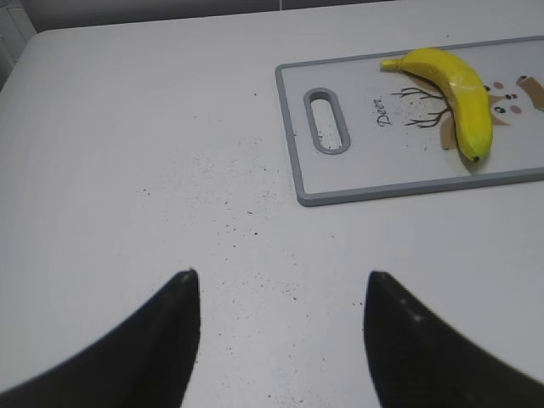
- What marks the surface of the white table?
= It is scattered with small dark specks and scuffs.
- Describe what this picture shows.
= A yellow banana lies on a grey-edged cutting board on a speckled white table, with two dark gripper fingers in the foreground.
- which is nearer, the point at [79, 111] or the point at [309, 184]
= point at [309, 184]
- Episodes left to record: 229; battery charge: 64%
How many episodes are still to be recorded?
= 229 episodes
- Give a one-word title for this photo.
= Banana
